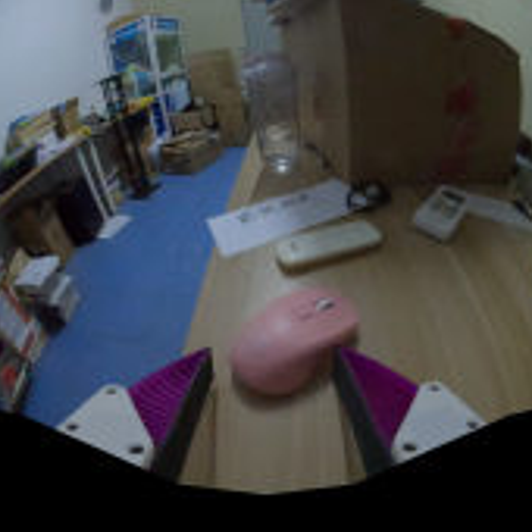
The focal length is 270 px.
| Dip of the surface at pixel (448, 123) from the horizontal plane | 89 deg |
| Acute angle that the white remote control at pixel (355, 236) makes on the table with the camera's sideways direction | 13 deg |
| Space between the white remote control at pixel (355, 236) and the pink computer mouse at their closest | 5cm |
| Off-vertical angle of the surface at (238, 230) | 89 deg |
